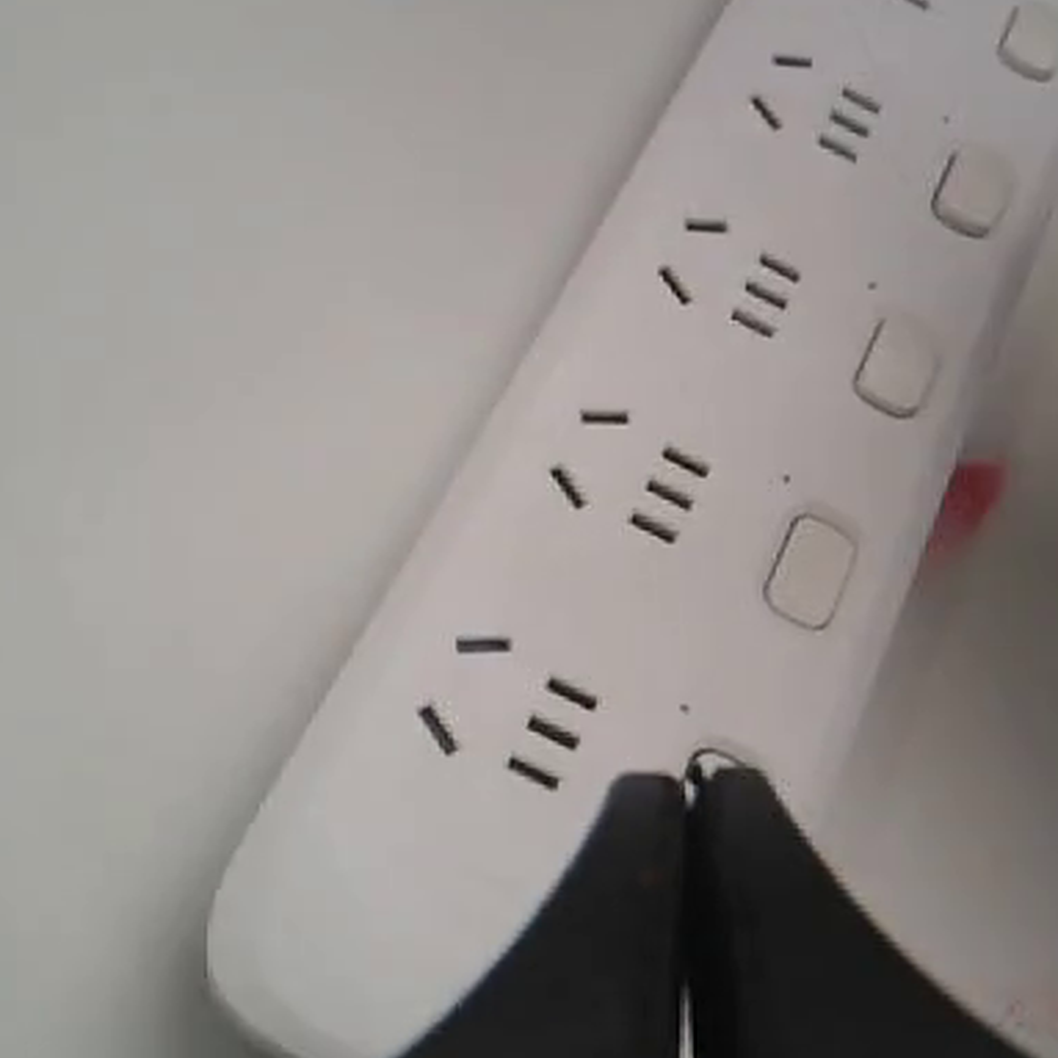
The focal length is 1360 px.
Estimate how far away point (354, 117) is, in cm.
28.1
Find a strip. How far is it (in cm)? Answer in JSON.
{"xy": [520, 553], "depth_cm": 21.5}
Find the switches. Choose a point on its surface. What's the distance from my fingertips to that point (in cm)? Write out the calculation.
Where the fingertips would meet: at (693, 926), depth ≈ 12.0 cm
Switches: at (816, 573), depth ≈ 22.7 cm
Ahead = object depth - fingertip depth = 22.7 - 12.0 = 10.7 cm
Right of the fingertips ≈ 2.2 cm
Down from the fingertips ≈ -3.0 cm
Distance = √(ahead² + right² + down²) = √(10.7² + 2.2² + (-3.0)²) = 11.3 cm
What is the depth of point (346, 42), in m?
0.288
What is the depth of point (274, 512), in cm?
24.2
